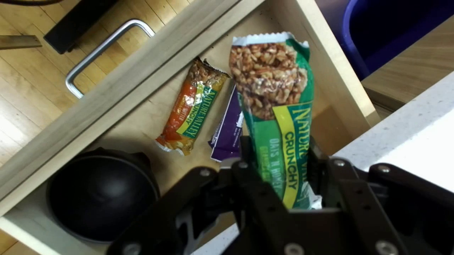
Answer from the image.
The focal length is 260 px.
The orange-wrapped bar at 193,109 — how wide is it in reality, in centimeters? Roughly 4.0 centimeters.
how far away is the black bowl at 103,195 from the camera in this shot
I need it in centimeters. Roughly 34.0 centimeters.
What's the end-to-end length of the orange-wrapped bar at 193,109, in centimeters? About 11.7 centimeters.
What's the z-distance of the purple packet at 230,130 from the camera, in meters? About 0.311 meters.
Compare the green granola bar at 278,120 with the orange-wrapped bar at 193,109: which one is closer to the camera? The green granola bar sits closer.
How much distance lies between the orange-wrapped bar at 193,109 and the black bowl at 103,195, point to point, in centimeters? Just about 16.9 centimeters.
